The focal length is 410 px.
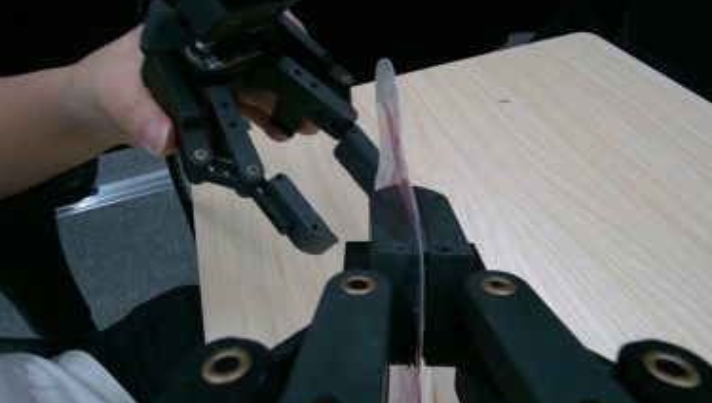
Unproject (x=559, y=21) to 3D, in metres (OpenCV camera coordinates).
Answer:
(0.694, -0.613, 1.367)

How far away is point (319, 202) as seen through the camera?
1.351 feet

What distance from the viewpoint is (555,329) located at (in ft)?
0.196

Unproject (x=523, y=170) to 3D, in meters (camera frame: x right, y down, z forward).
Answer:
(0.173, -0.032, 0.420)

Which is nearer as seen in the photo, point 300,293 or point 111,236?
point 300,293

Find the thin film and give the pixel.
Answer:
[392, 145]

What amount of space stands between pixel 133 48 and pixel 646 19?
5.251 ft

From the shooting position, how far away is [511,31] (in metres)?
1.491

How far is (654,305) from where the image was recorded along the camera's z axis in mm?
312

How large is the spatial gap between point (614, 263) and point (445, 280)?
1.082ft

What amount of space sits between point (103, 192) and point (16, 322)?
412 millimetres

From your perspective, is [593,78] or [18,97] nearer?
[18,97]

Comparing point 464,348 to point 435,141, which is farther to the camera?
point 435,141

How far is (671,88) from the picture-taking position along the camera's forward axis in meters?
0.494

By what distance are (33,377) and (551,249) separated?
1.421 feet

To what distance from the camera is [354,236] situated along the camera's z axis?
38.1cm

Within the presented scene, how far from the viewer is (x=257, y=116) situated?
0.247 meters

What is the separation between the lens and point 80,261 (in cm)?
116.1
